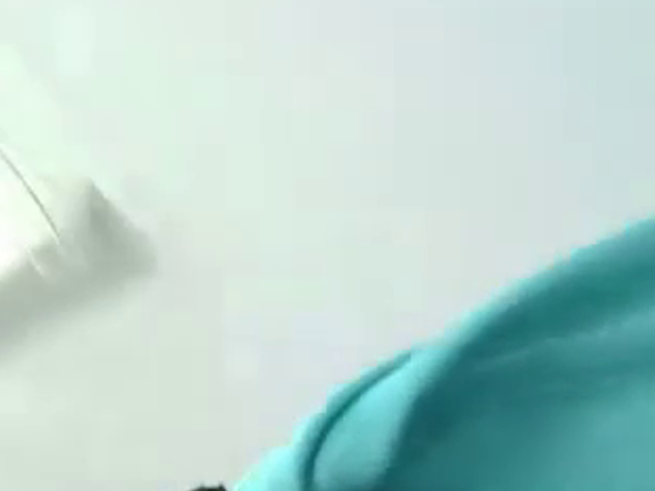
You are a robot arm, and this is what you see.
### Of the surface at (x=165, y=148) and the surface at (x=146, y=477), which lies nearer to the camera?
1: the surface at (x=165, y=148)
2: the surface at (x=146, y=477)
1

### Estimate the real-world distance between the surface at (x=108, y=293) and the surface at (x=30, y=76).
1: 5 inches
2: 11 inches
1

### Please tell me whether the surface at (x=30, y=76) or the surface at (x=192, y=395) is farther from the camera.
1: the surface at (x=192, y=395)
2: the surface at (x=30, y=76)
1

